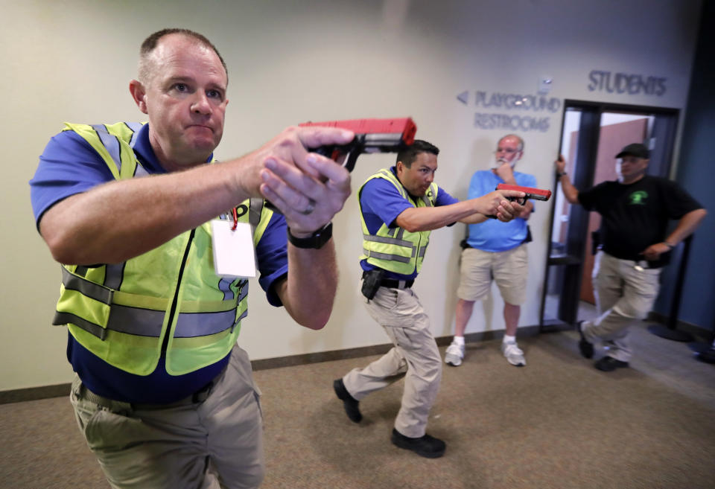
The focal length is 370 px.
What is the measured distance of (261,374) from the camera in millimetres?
2855

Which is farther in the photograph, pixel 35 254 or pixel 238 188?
pixel 35 254

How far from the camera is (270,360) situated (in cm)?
292

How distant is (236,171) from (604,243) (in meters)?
3.45

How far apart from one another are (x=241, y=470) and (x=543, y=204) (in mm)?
3326

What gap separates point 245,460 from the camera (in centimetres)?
114

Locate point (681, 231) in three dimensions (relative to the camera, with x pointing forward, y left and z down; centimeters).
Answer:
(282, -247, -10)

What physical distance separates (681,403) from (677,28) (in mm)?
3520

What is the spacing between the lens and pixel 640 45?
3.58 meters

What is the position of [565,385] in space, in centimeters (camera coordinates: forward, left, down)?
(280, -157, 106)

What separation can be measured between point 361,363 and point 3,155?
276 centimetres

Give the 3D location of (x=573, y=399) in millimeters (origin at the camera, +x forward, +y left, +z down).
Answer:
(2613, -1526, 1092)

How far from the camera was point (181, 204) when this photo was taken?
560mm

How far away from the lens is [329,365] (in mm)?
2998

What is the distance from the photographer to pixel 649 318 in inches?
161

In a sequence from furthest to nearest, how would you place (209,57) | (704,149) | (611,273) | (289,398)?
(704,149)
(611,273)
(289,398)
(209,57)

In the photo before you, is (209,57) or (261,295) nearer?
(209,57)

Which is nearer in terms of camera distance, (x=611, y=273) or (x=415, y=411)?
(x=415, y=411)

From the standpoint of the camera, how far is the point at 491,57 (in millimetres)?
3127

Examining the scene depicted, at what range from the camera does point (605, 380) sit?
286 centimetres

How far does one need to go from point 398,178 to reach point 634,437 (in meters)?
2.11

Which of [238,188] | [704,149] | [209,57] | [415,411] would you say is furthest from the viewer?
[704,149]

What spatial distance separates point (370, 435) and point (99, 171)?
2010mm
